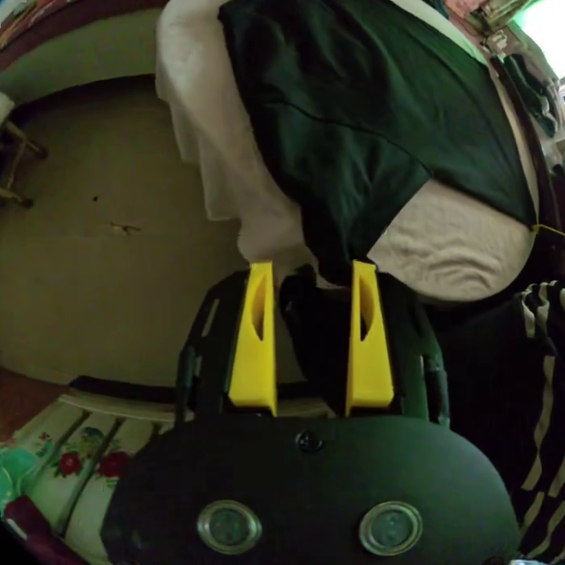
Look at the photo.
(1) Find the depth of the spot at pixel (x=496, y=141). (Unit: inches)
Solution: 9.8 in
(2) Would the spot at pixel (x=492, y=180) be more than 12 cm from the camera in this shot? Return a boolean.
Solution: True
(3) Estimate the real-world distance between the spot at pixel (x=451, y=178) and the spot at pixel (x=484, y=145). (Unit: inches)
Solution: 6.6 in
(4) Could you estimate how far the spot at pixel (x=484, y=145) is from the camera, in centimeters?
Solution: 23.7 cm
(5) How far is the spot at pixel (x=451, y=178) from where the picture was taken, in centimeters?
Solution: 21.4 cm
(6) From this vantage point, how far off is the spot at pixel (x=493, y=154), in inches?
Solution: 9.6 in
